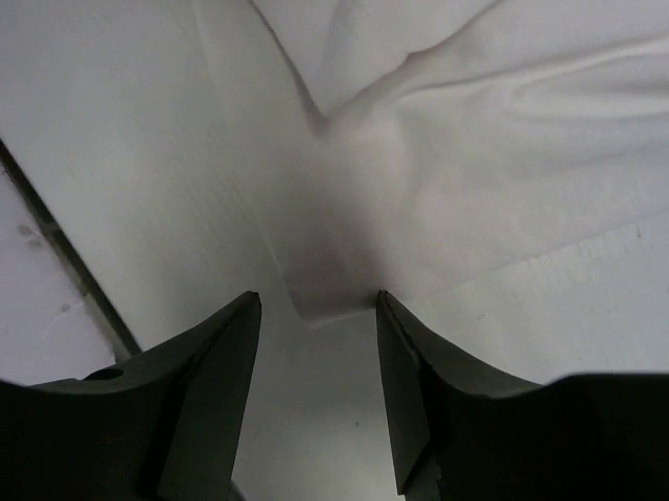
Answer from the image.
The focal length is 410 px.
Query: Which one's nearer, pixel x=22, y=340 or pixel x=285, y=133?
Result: pixel x=285, y=133
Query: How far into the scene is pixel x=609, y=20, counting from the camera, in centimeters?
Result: 13.1 cm
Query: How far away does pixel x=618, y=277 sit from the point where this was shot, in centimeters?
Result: 14.8 cm
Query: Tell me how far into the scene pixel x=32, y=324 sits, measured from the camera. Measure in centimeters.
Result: 17.7 cm
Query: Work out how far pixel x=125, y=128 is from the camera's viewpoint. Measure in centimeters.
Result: 15.8 cm
